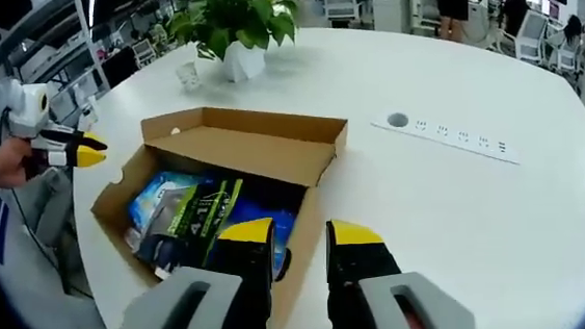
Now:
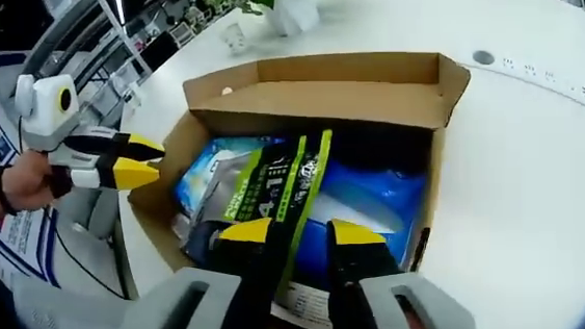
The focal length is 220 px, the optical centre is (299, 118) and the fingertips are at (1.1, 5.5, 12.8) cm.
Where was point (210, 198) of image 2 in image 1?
[157, 217]
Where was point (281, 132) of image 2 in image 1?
[211, 175]
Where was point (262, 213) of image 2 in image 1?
[192, 231]
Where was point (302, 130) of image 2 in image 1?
[226, 175]
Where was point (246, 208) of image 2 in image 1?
[183, 226]
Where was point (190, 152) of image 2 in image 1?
[142, 179]
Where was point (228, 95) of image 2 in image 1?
[175, 135]
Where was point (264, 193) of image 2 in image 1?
[195, 217]
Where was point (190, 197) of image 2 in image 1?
[141, 215]
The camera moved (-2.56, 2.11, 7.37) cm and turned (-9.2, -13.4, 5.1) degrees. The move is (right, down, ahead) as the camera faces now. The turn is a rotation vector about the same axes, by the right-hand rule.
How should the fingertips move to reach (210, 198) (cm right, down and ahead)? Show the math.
Same point in image 1: (157, 217)
Lens distortion: too large to triangulate
Depth ≈ 20.0 cm
Right of the camera ≈ -9.1 cm
Down from the camera ≈ 8.1 cm
Offset = (right, down, depth) - fingertips = (-9.1, 8.1, 20.0) - (1.1, 5.5, 12.8) = (-10.2, 2.6, 7.2) cm
Between the fingers? no
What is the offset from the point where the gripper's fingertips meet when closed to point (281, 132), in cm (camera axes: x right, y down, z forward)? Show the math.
Same point in image 1: (211, 175)
Lens distortion: small
Without the rotation = (211, 175) rotated by (9.2, 13.4, -5.1) degrees = (272, 141)
Disparity in x = 272 - 281 = -9 px, too small to triangulate
Depth ≈ 20.4 cm
Right of the camera ≈ -1.8 cm
Down from the camera ≈ 1.4 cm
Offset = (right, down, depth) - fingertips = (-1.8, 1.4, 20.4) - (1.1, 5.5, 12.8) = (-2.9, -4.1, 7.6) cm
Between the fingers? no
